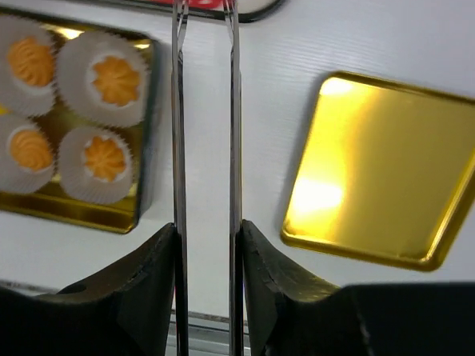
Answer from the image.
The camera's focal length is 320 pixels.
[request] how far forward must the claw go to be level with the gold tin at (67, 212)
No need to be exact.
[reply] around 9cm
[request] Does the gold tin at (67, 212) lie on the left-hand or right-hand side of the gripper?
[reply] left
